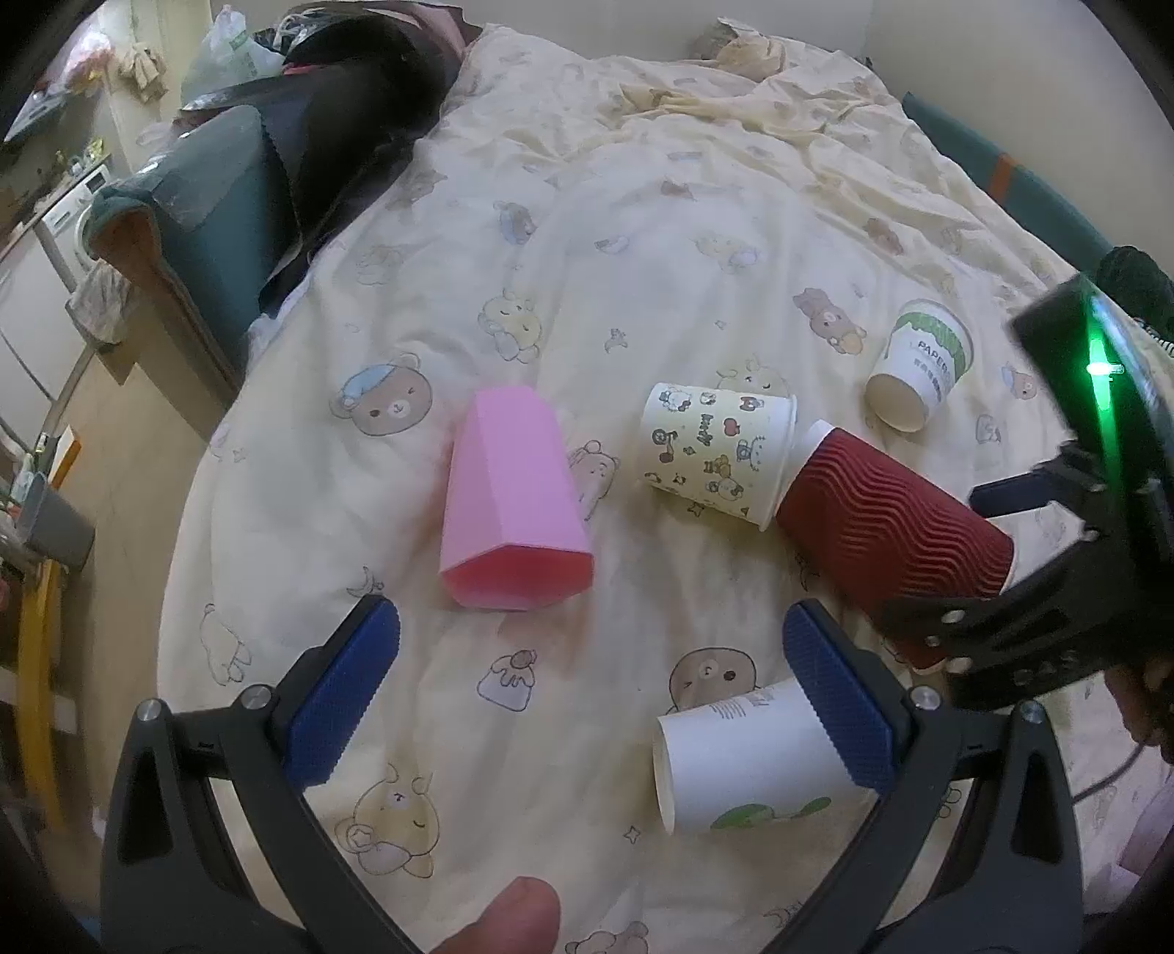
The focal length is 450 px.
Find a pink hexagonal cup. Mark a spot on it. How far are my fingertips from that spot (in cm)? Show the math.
Where the fingertips would meet: pixel (588, 589), depth ≈ 13.1 cm
Pink hexagonal cup: pixel (515, 548), depth ≈ 15.8 cm
Forward = object depth − fingertip depth = 15.8 − 13.1 = 2.7 cm
Right of the fingertips ≈ -2.6 cm
Down from the fingertips ≈ -0.7 cm
Straight-line distance = √(forward² + right² + down²) = √(2.7² + (-2.6)² + (-0.7)²) = 3.8 cm
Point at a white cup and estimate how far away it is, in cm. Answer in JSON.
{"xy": [927, 352], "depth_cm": 23.0}
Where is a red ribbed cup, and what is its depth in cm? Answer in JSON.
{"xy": [874, 525], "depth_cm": 17.4}
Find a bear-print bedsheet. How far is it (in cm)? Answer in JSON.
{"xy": [596, 230], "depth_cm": 34.3}
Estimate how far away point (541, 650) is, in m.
0.196
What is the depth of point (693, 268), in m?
0.334
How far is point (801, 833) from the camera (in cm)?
14.7
